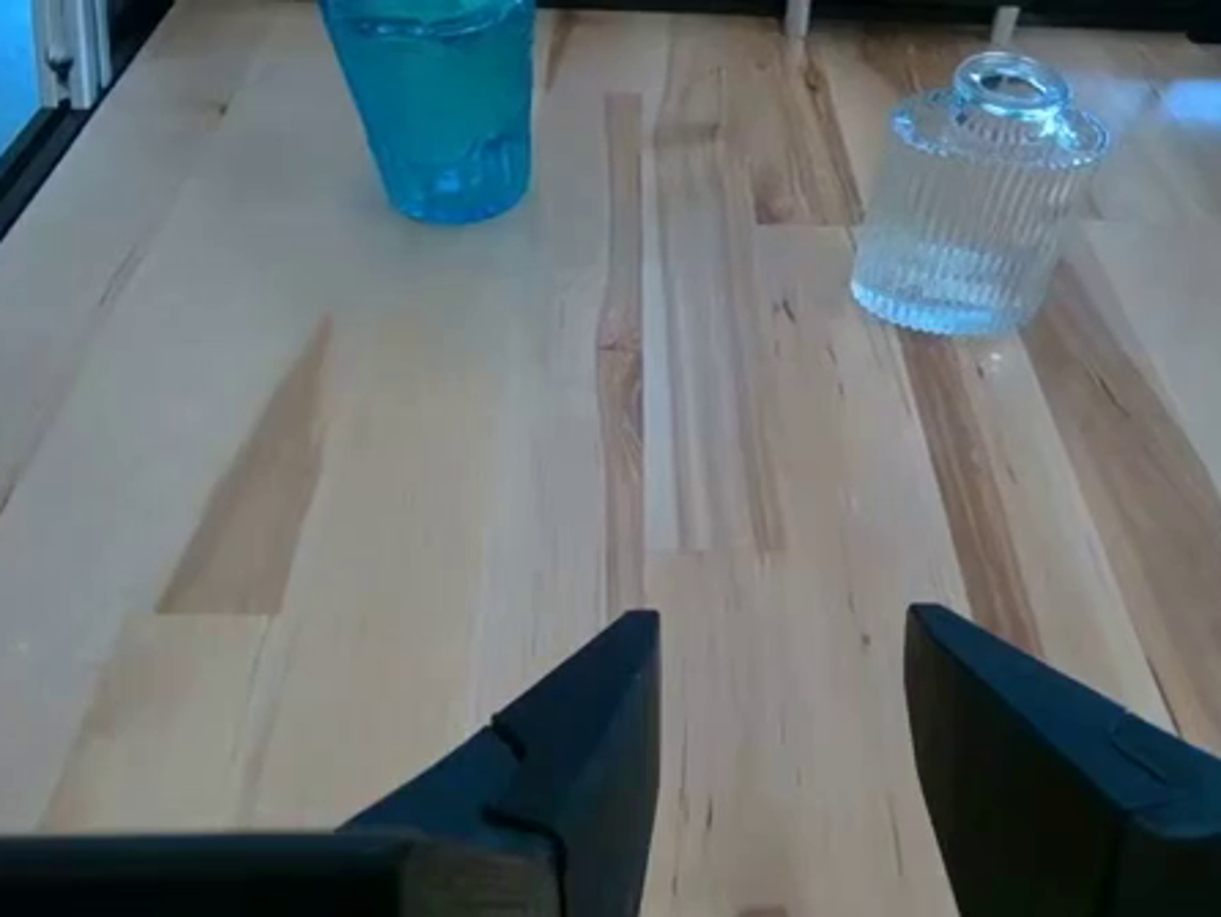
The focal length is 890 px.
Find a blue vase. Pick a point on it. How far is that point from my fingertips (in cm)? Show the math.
Where the fingertips would meet: pixel (787, 643), depth ≈ 10.9 cm
Blue vase: pixel (431, 53), depth ≈ 28.1 cm
Forward = object depth - fingertip depth = 28.1 - 10.9 = 17.2 cm
Right of the fingertips ≈ -9.7 cm
Down from the fingertips ≈ -15.8 cm
Total distance = sqrt(forward^2 + right^2 + down^2) = sqrt(17.2^2 + (-9.7)^2 + (-15.8)^2) = 25.3 cm
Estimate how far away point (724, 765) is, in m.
0.209
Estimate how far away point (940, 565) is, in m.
0.249
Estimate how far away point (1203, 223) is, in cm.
36.3
